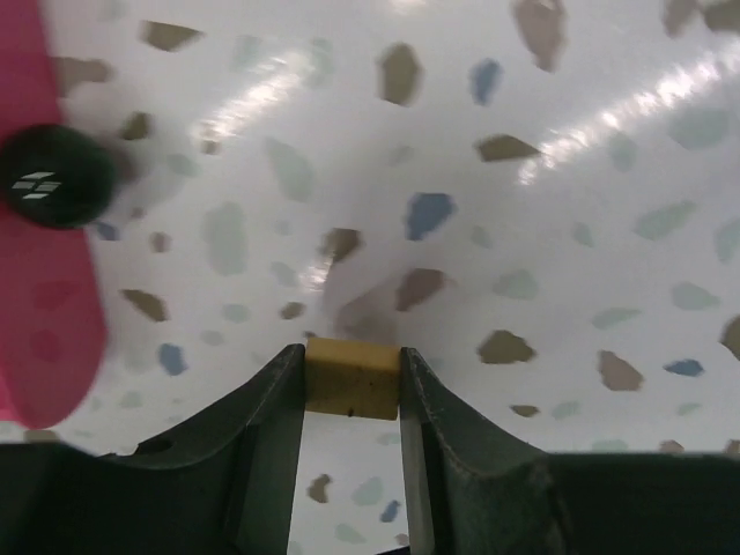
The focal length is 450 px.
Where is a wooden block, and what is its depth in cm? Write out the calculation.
Position in the image: (353, 376)
Endpoints: (348, 416), (355, 341)
Size in the image = sqrt((355 - 348)^2 + (416 - 341)^2) = 75 px
True size ≈ 2.5 cm
Distance from the camera = focal length * true size / size in the image = 450 * 2.5 / 75 = 15.0 cm
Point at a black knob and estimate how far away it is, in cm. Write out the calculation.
Position in the image: (58, 176)
Endpoints: (58, 125), (58, 228)
Size in the image = 228 - 125 = 103 px
True size ≈ 2.9 cm
Distance from the camera = focal length * true size / size in the image = 450 * 2.9 / 103 = 12.7 cm
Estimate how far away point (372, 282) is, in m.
0.157
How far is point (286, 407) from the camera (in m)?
0.107
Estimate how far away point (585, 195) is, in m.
0.135
